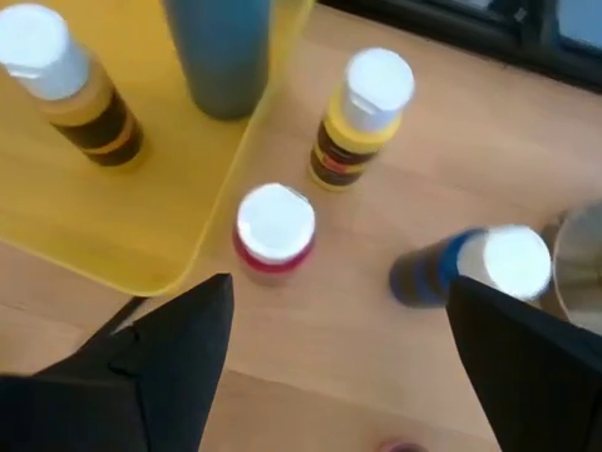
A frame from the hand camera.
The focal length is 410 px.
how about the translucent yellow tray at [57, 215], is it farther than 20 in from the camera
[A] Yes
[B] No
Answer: [B]
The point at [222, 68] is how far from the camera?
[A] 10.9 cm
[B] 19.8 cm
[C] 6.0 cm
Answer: [B]
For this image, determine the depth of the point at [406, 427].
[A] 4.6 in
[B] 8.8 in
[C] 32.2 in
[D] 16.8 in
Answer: [B]
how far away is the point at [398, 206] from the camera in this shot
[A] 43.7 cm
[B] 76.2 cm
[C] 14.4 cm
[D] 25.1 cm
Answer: [D]
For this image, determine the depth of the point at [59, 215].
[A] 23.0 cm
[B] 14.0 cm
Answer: [A]
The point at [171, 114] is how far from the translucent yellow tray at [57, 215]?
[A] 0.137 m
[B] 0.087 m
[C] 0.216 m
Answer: [B]
